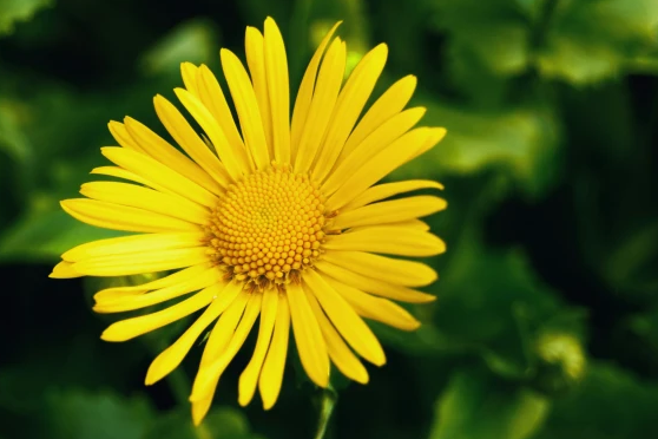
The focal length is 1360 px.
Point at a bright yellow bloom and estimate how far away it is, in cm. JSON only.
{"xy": [264, 217], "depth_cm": 21.7}
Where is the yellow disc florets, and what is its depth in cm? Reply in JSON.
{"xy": [268, 227], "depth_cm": 21.5}
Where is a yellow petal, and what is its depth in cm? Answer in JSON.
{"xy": [277, 90], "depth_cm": 20.8}
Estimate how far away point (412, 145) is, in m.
0.193
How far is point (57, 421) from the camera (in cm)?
27.4
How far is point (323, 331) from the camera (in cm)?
19.7
